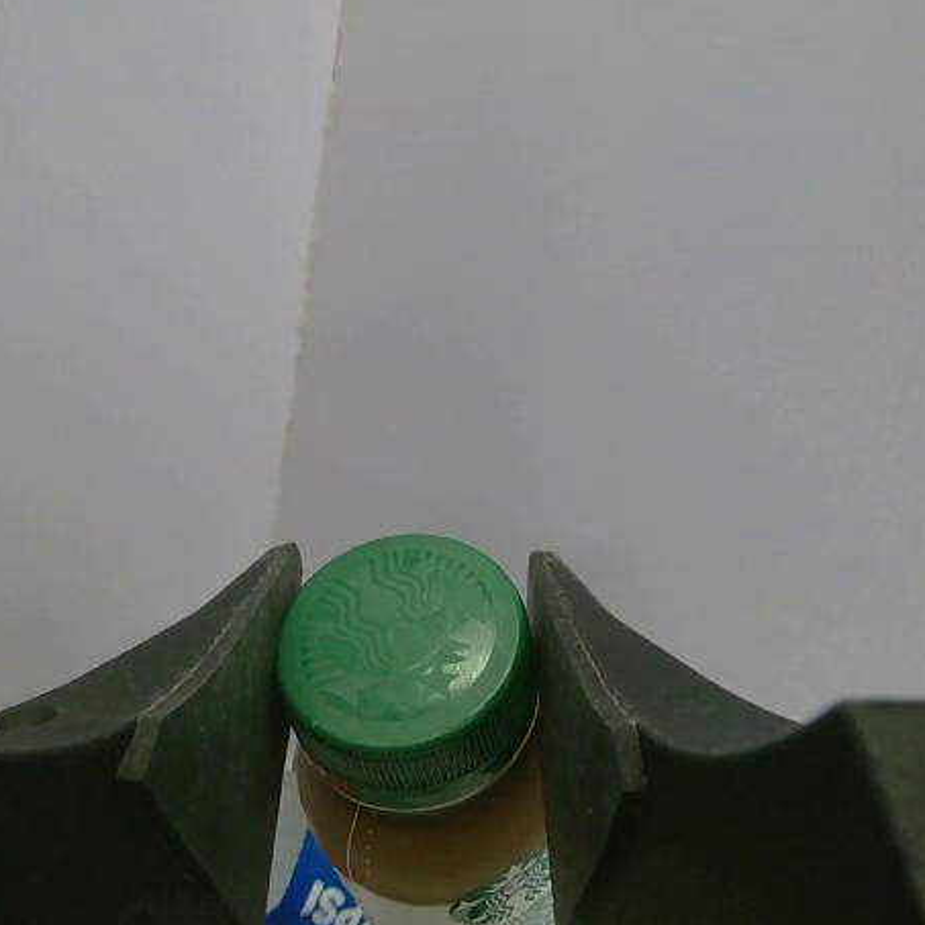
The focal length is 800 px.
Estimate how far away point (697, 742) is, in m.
0.063
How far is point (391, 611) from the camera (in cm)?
12.4
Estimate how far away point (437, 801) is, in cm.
11.9
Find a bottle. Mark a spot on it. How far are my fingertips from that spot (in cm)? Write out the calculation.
Where the fingertips would meet: at (415, 569), depth ≈ 14.9 cm
Bottle: at (407, 666), depth ≈ 11.7 cm
Forward = object depth - fingertip depth = 11.7 - 14.9 = -3.2 cm
Right of the fingertips ≈ 0.0 cm
Down from the fingertips ≈ 1.0 cm
Total distance = sqrt(forward^2 + right^2 + down^2) = sqrt((-3.2)^2 + 0.0^2 + 1.0^2) = 3.4 cm
